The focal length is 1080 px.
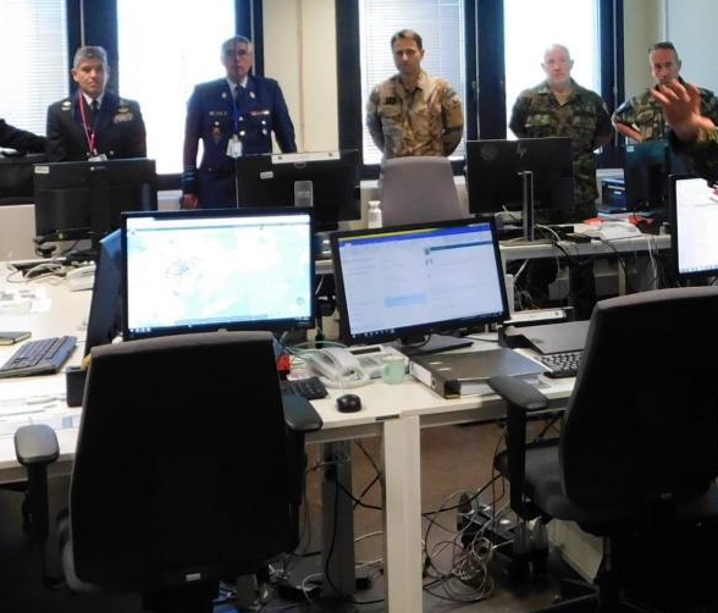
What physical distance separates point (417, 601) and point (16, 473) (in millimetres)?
1003

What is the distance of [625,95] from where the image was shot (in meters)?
9.01

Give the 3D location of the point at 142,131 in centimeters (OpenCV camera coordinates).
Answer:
(-134, -108, 661)

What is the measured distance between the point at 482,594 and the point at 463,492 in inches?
29.9

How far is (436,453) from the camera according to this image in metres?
4.58

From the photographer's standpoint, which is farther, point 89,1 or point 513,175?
point 89,1

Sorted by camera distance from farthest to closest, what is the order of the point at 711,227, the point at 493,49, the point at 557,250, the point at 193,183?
1. the point at 493,49
2. the point at 193,183
3. the point at 557,250
4. the point at 711,227

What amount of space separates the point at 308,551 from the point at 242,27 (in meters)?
5.18

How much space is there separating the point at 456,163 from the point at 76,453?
632 centimetres

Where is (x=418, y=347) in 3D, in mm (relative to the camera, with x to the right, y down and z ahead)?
(170, 120, 3162)

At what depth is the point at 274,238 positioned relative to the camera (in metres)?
3.05

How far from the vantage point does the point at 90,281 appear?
4472 millimetres

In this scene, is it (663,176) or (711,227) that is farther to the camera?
(663,176)

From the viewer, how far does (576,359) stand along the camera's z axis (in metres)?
2.99

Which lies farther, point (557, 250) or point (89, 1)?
point (89, 1)

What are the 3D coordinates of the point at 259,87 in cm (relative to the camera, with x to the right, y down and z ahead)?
(-62, -137, 672)

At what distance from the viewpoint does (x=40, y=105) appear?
7428mm

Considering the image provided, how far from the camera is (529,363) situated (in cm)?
297

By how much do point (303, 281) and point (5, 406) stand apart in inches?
36.0

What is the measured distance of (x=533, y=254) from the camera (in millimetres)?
4677

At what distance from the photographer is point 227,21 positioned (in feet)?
25.6

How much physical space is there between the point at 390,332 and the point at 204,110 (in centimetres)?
386

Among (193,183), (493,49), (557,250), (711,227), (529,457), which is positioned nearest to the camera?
(529,457)
